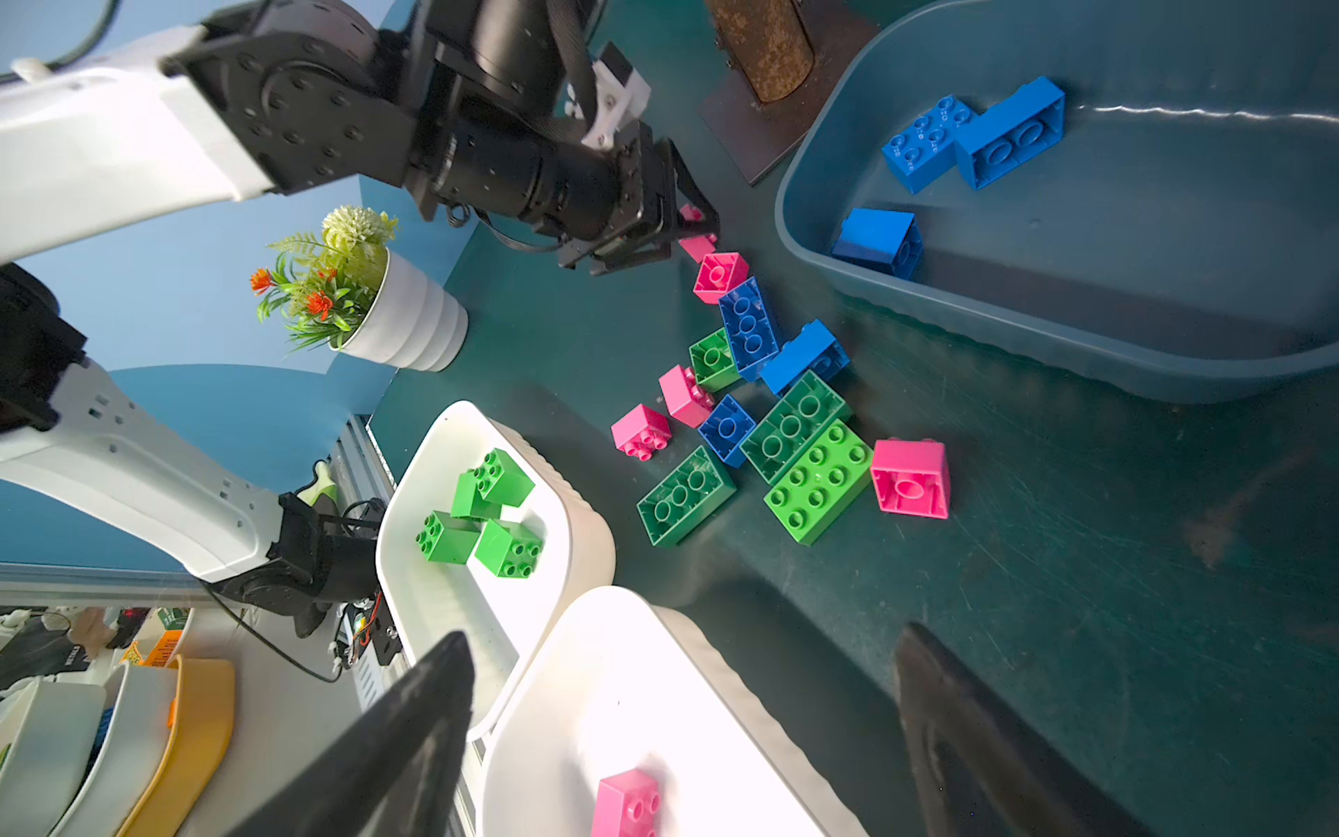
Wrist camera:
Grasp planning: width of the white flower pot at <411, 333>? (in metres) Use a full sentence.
Width-wise, the white flower pot at <411, 333> comes in at 0.109 metres.
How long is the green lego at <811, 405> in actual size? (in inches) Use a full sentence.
From one end to the other, the green lego at <811, 405> is roughly 2.5 inches.
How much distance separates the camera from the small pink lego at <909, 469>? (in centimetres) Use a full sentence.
In this image, the depth of the small pink lego at <909, 469> is roughly 22.7 centimetres.
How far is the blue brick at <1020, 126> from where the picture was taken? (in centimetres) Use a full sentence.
The blue brick at <1020, 126> appears at a camera distance of 26.1 centimetres.
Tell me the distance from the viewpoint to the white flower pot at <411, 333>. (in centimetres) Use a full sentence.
From the lens, the white flower pot at <411, 333> is about 55.3 centimetres away.
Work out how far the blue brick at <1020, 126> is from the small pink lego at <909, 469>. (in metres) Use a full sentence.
The blue brick at <1020, 126> and the small pink lego at <909, 469> are 0.193 metres apart.
